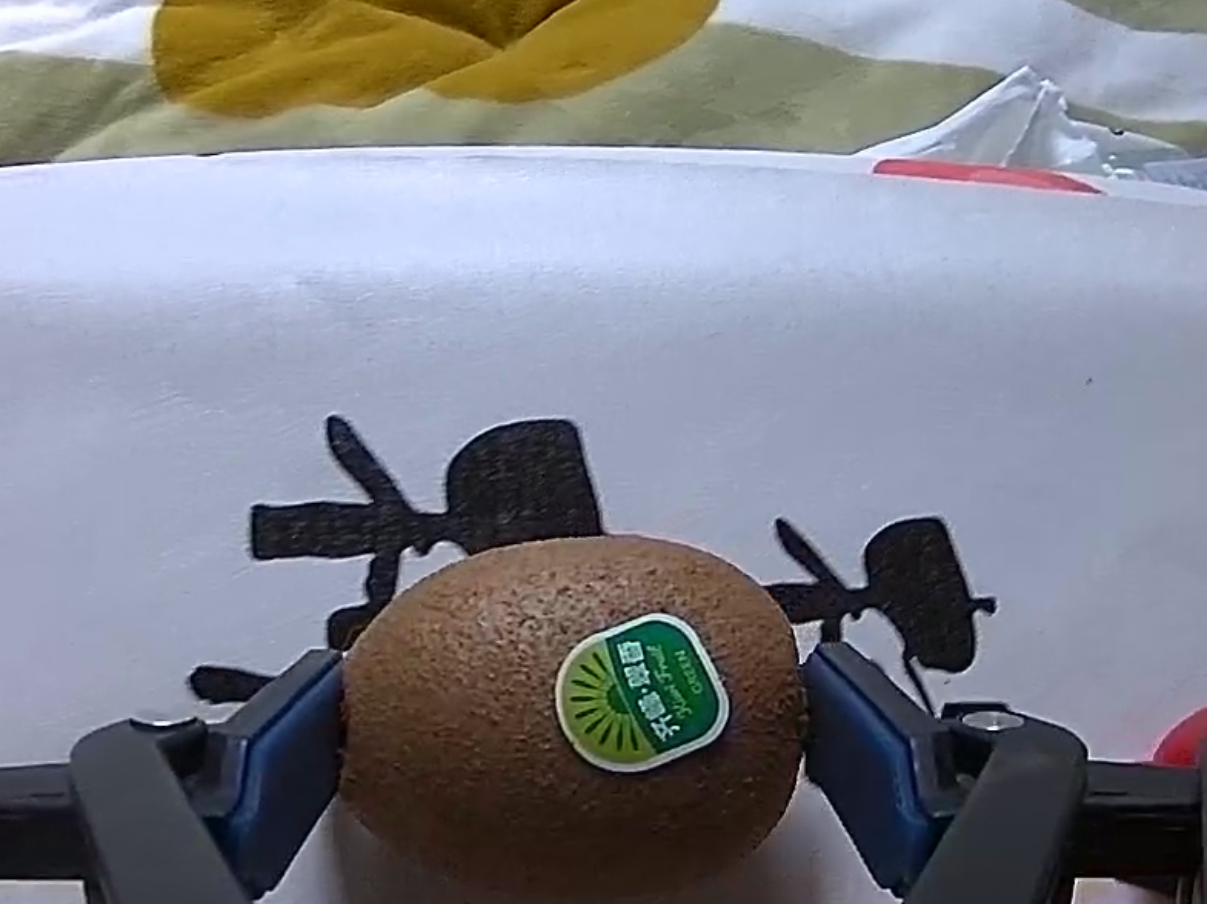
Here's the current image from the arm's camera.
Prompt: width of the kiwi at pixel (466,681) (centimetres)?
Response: 5.5

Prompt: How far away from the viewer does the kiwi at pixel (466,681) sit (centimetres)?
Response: 13.0

